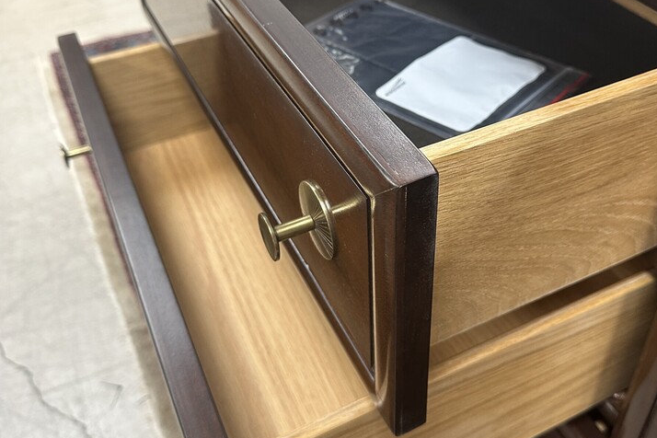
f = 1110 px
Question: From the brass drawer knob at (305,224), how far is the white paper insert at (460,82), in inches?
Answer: 8.0 inches

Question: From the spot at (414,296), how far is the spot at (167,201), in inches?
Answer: 16.7 inches

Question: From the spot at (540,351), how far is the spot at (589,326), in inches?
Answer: 1.5 inches

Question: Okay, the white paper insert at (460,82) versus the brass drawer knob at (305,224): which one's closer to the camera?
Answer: The brass drawer knob

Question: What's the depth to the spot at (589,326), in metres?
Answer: 0.728 metres

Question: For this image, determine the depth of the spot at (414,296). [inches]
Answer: 23.2 inches

